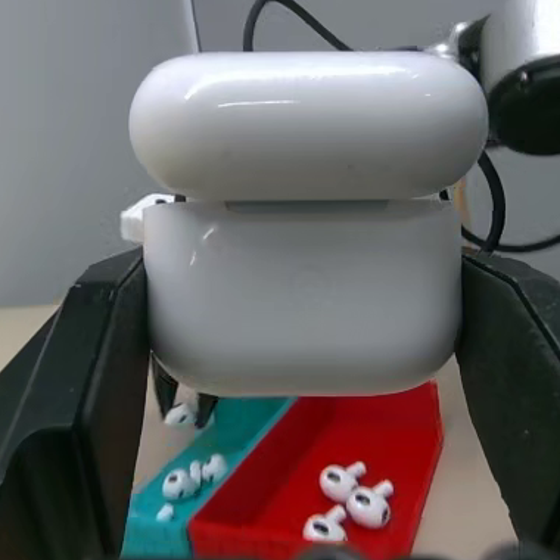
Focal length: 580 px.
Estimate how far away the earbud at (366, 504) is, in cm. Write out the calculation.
Actual size ≈ 1.7 cm
Edges: (347, 504), (388, 504)
Size in pixels = 388 − 347 = 41 px
Distance from the camera = focal length × actual size / size in pixels = 580 × 1.7 / 41 = 24.0 cm
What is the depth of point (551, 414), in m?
0.064
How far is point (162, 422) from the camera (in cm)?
38.9
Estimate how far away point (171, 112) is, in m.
0.076
